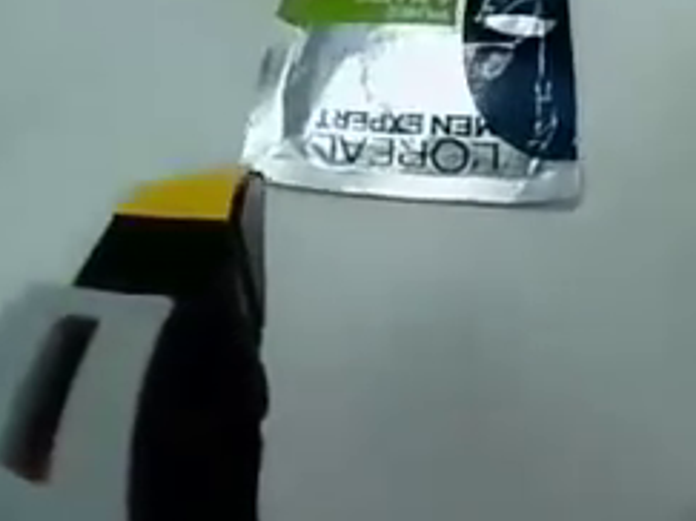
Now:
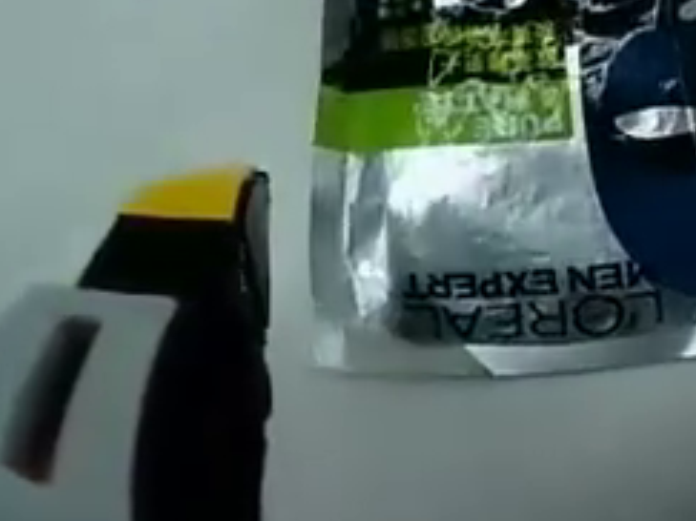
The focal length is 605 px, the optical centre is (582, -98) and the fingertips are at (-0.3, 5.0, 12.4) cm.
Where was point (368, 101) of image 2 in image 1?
out of view
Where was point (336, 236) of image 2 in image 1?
[275, 84]
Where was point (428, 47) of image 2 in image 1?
out of view
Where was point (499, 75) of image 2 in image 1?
out of view
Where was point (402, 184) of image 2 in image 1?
[329, 50]
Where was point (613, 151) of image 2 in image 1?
[481, 42]
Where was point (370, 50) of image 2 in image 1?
out of view
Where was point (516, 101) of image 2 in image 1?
out of view
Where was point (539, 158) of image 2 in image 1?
[427, 40]
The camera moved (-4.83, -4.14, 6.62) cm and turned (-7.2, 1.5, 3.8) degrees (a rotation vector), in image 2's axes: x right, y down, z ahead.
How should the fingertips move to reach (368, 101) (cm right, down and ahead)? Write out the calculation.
Match in image 1: out of view, so can't triangulate
Depth ≈ 15.8 cm
Right of the camera ≈ -6.1 cm
Down from the camera ≈ 5.7 cm
From the fingertips = (right, down, depth) − fingertips = (-6.1, 5.7, 15.8) − (-0.3, 5.0, 12.4) = (-5.8, 0.7, 3.4) cm
Between the fingers? no
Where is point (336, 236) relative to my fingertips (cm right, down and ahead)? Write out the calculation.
Match in image 1: (275, 84)
Lens distortion: too large to triangulate
Depth ≈ 13.7 cm
Right of the camera ≈ -6.7 cm
Down from the camera ≈ 9.1 cm
From the fingertips = (right, down, depth) − fingertips = (-6.7, 9.1, 13.7) − (-0.3, 5.0, 12.4) = (-6.4, 4.1, 1.3) cm
Between the fingers? no
